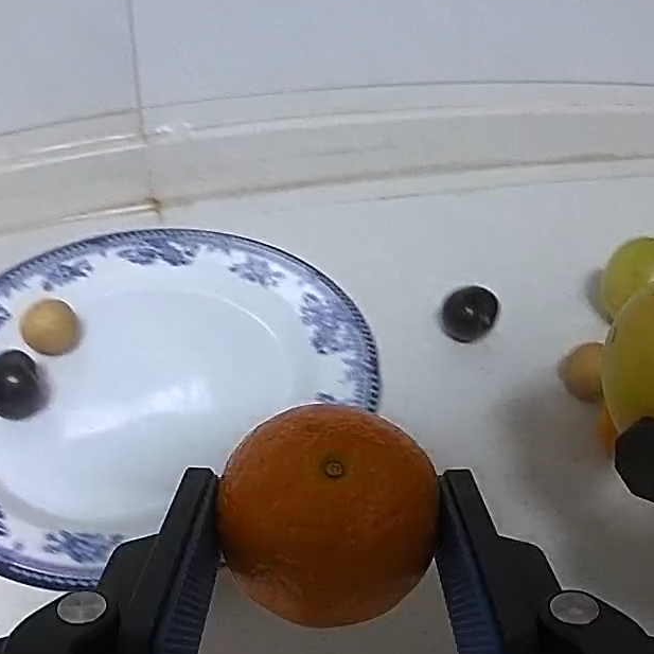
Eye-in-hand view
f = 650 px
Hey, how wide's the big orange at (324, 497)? 36 mm
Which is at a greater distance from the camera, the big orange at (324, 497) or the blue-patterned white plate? the blue-patterned white plate
